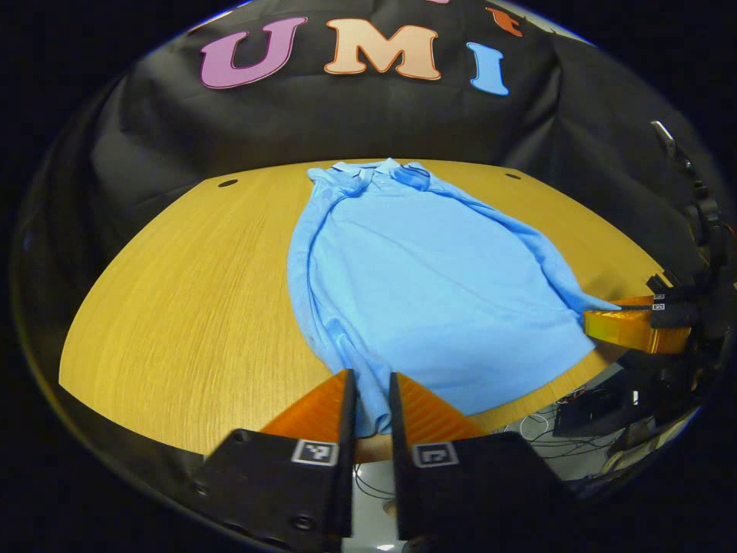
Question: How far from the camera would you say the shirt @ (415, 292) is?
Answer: Around 207 millimeters.

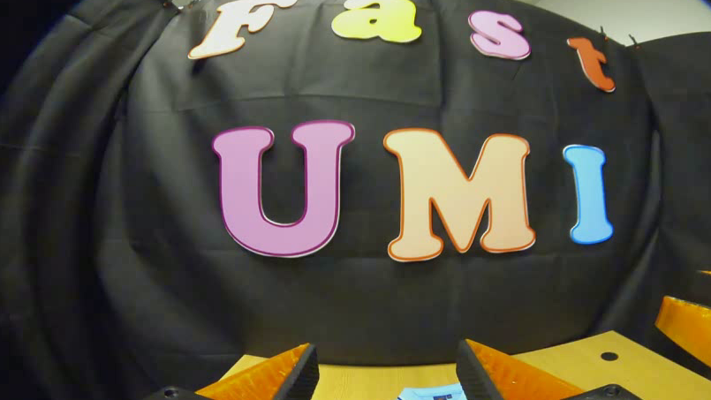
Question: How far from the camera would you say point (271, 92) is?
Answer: Around 553 millimeters.

